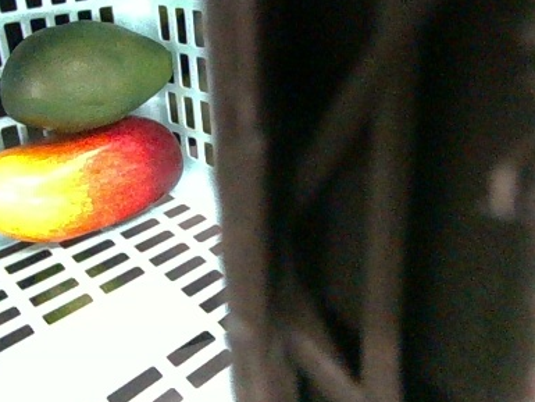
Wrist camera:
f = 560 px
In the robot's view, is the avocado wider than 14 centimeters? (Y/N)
N
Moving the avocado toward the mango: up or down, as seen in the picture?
down
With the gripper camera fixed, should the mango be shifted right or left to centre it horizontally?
right
